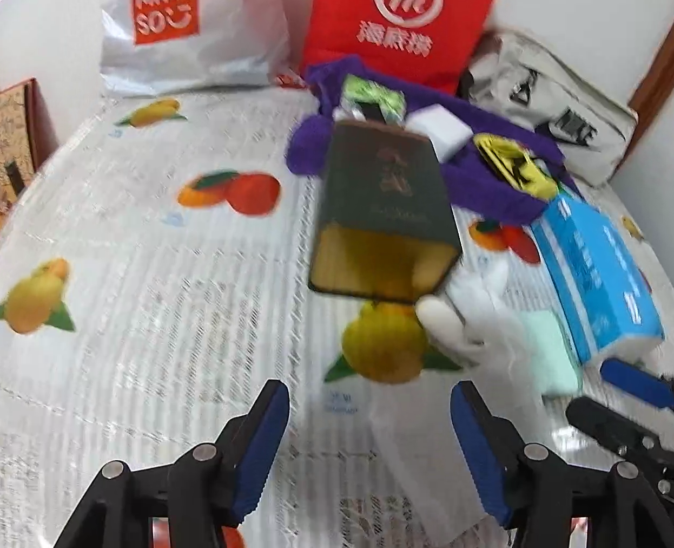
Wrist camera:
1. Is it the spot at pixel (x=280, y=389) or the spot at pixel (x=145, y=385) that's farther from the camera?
The spot at pixel (x=145, y=385) lies farther out.
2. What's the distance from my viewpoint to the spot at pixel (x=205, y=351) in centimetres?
16.9 centimeters from the camera.
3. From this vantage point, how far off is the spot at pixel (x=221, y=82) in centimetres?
It's about 33.7 centimeters away.
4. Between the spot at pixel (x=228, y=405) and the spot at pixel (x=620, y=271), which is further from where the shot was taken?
It's the spot at pixel (x=620, y=271).
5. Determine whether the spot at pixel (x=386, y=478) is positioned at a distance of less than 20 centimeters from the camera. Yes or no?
Yes.
